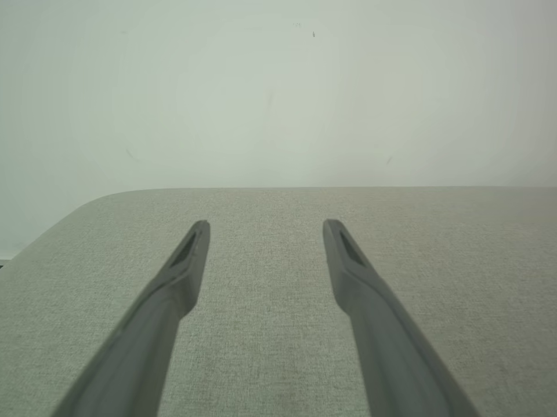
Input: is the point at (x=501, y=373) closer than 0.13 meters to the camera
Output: No
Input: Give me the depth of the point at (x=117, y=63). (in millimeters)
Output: About 553 millimeters from the camera.
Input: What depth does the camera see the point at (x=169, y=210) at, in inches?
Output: About 16 inches.
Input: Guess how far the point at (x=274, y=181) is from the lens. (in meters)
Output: That's 0.68 meters.
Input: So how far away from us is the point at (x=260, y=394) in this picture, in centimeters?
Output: About 19 centimeters from the camera.
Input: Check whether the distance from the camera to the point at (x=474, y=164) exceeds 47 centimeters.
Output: Yes
